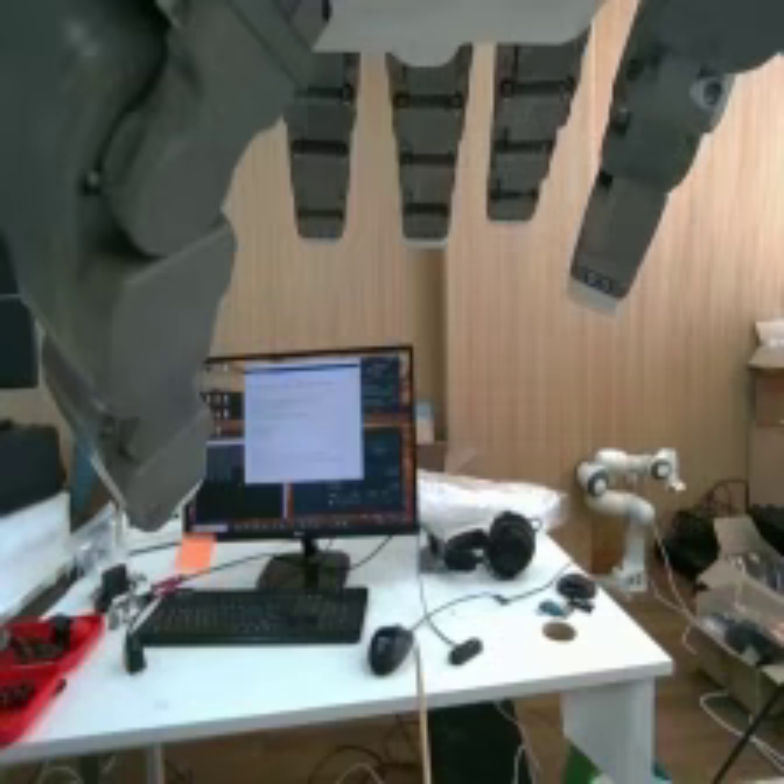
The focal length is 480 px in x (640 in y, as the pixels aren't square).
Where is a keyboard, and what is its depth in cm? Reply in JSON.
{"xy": [253, 614], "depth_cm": 95.4}
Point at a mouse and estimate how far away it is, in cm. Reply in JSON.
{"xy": [390, 649], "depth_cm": 80.5}
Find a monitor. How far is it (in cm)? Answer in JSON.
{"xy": [302, 442], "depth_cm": 110.5}
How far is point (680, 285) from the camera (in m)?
2.870
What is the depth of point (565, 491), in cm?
282.4
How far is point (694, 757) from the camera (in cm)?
162.5
